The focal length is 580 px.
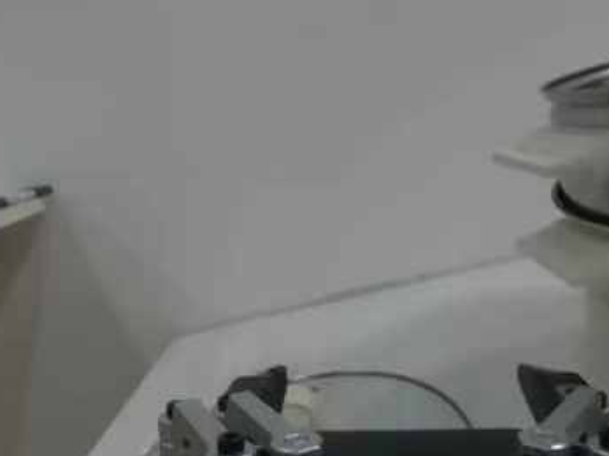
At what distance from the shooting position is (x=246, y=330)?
2.298 feet

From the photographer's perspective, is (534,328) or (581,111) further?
(534,328)

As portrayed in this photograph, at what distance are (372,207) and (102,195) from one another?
321 millimetres

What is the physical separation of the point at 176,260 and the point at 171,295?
0.155 ft

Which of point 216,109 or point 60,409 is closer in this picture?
point 216,109

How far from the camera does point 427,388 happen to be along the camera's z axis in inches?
18.22

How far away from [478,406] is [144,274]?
1.516ft

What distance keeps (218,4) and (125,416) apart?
43.9 cm

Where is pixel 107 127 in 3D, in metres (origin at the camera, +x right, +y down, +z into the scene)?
(-0.223, -0.115, 0.695)

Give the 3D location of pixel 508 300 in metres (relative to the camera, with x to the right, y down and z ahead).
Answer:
(0.212, 0.076, 0.578)

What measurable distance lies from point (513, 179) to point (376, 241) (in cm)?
18.0

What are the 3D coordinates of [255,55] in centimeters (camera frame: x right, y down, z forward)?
(-5.3, -19.2, 65.9)

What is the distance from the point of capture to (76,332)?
0.768m

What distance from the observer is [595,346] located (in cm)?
34.3

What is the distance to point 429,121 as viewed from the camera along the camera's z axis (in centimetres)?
66.0

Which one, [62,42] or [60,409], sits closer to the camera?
[62,42]

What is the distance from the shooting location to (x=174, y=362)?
672mm

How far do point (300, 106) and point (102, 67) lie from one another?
22.4 centimetres

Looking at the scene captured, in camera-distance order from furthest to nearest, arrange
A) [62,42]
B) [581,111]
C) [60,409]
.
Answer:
[60,409]
[62,42]
[581,111]

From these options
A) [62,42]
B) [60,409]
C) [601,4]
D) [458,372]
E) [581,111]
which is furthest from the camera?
[60,409]

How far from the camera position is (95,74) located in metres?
0.680

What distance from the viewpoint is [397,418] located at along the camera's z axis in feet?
1.426

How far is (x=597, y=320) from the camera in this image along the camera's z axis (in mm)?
330
